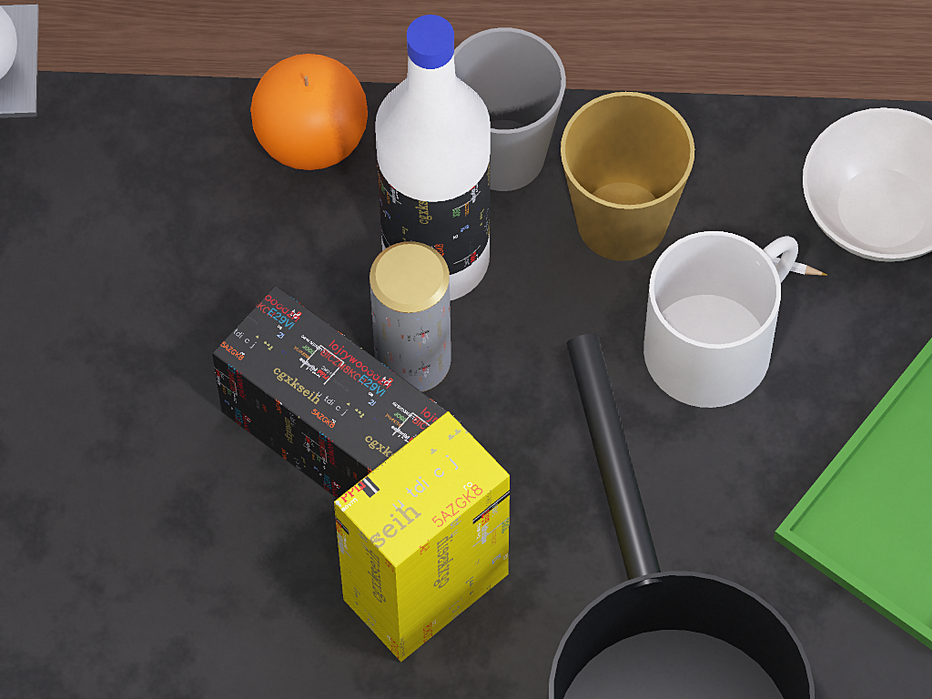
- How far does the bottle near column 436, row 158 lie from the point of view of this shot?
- The camera is 7.4 feet from the bottle near column 436, row 158.
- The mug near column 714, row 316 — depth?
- The depth is 7.9 feet.
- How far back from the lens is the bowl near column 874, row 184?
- Its depth is about 8.1 feet.
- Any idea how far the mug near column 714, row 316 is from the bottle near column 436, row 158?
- 0.9 feet or so.
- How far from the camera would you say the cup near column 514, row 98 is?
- Close to 8.1 feet.
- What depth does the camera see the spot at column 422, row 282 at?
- Roughly 7.5 feet.
